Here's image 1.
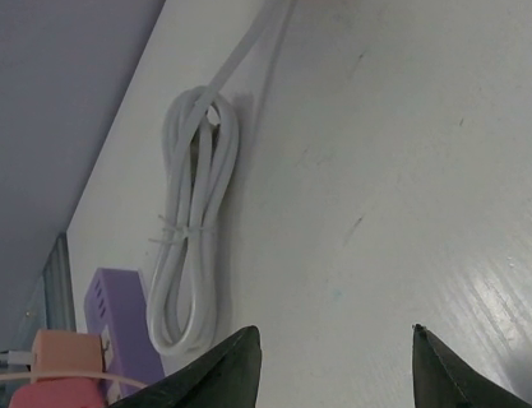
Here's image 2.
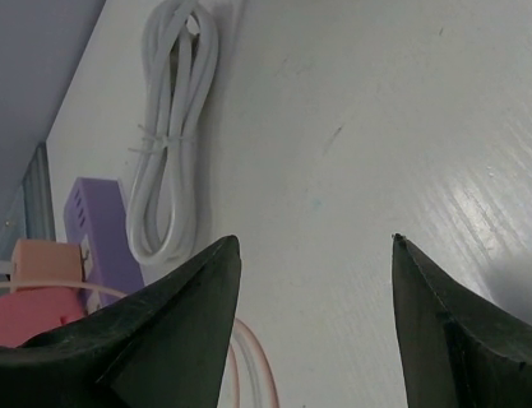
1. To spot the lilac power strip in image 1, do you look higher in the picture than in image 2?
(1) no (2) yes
(1) no
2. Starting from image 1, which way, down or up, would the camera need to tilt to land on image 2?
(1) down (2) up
(1) down
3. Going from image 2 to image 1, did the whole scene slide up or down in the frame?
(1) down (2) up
(1) down
